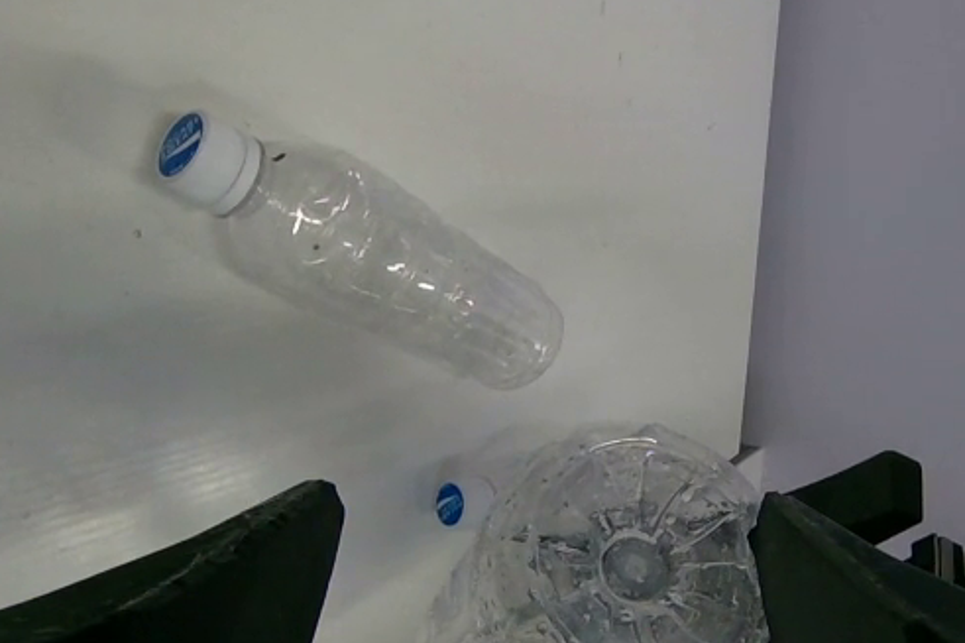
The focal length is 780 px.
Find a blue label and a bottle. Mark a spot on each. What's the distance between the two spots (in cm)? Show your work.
Blue label: at (185, 136), depth ≈ 26.4 cm
Bottle: at (325, 231), depth ≈ 35.0 cm
Gap across the image ≈ 2.4 cm
Depth gap = 35.0 - 26.4 = 8.6 cm
Total distance = √(gap across the image² + depth gap²) = √(2.4² + 8.6²) = 8.9 cm
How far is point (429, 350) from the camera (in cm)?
42.3
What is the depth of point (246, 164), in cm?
27.1
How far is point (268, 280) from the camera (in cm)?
33.3
